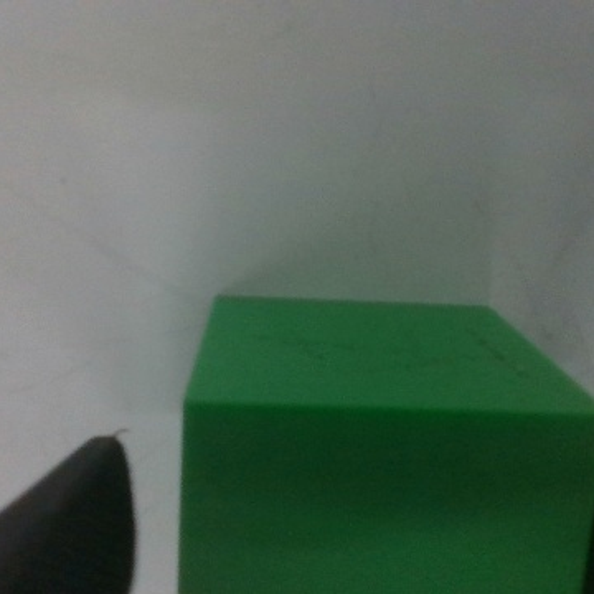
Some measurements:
I want to point straight at the green cube. In my camera view, up or down?
Up
How far does the green cube lie from the point of view of this shot in millimeters?
96 mm
